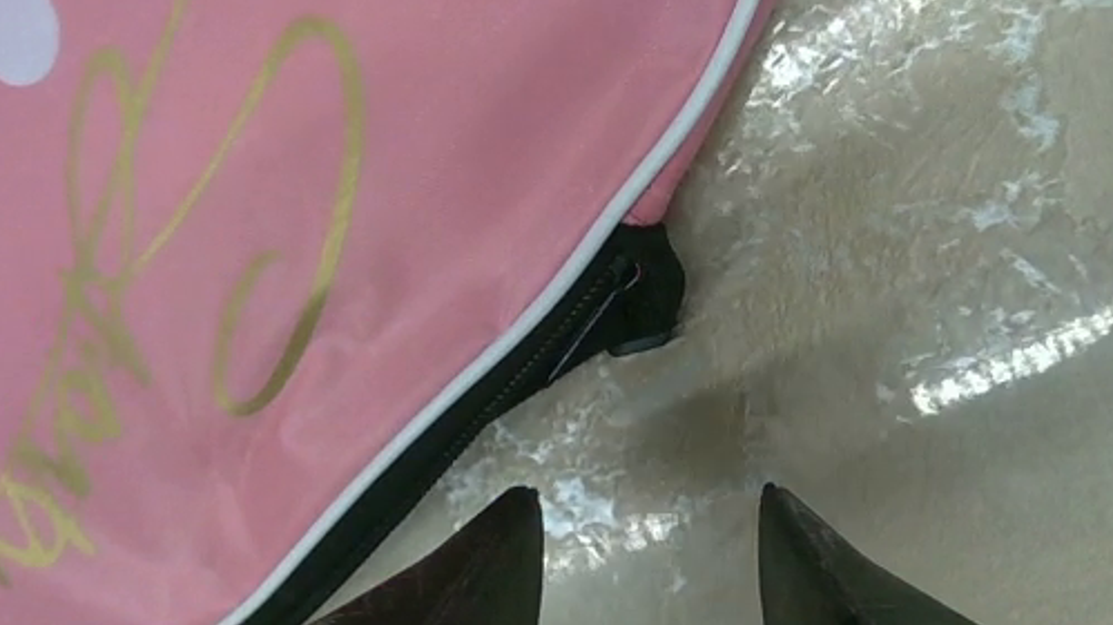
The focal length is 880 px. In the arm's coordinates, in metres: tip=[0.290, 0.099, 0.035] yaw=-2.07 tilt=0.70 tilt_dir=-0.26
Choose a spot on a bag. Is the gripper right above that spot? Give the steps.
Bag: pixel (313, 143)
Going straight down, the gripper lands at: (674, 467)
Offset right in the picture: about -0.058 m
Offset up in the picture: about 0.061 m
Picture right, in the arm's axes = (cos(yaw), sin(yaw)) = (cos(-2.07), sin(-2.07)) = (-0.479, -0.878)
Picture up, in the arm's axes = (-sin(yaw), cos(yaw)) = (0.878, -0.479)
Move = offset right * picture right + offset up * picture up = -0.058 * (-0.479, -0.878) + 0.061 * (0.878, -0.479) = (0.081, 0.022) m
New position = tip + move = (0.290, 0.099) + (0.081, 0.022) = (0.371, 0.121) m
Distance to move = sqrt(0.081^2 + 0.022^2) = 0.084 m
Lined up (within 0.02 m)? 0.084 >= 0.02, so no
